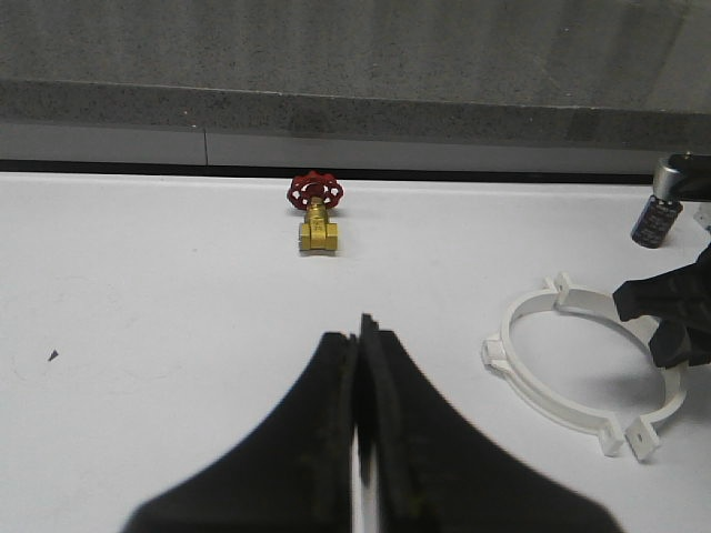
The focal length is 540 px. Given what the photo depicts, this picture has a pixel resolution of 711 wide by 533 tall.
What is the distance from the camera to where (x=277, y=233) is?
505mm

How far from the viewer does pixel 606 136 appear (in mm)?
575

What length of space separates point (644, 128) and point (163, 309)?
1.658 ft

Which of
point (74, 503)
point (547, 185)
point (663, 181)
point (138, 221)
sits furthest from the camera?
point (547, 185)

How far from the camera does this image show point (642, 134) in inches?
22.84

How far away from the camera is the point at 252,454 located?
2.72 inches

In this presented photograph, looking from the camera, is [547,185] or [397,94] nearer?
[397,94]

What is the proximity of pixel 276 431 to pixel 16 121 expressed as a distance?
1.786 feet

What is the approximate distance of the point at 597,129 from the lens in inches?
22.36

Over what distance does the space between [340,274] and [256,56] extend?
0.263 m

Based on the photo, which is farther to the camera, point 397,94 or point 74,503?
point 397,94

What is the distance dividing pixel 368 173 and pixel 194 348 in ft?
0.929

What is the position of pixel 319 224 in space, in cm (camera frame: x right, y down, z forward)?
(-3.3, -1.5, 48.3)

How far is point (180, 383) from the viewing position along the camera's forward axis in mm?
371

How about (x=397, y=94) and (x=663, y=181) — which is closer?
(x=663, y=181)

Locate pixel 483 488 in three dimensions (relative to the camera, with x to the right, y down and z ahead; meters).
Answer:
(0.014, 0.027, 0.061)

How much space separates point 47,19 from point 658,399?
0.688m

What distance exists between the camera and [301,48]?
607mm

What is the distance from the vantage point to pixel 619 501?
13.20 inches

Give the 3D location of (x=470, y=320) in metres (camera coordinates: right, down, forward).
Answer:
(0.093, 0.064, 0.443)

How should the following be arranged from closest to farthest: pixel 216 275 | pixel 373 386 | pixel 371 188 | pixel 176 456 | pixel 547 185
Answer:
pixel 373 386
pixel 176 456
pixel 216 275
pixel 371 188
pixel 547 185

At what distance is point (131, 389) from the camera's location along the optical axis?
36.3 cm
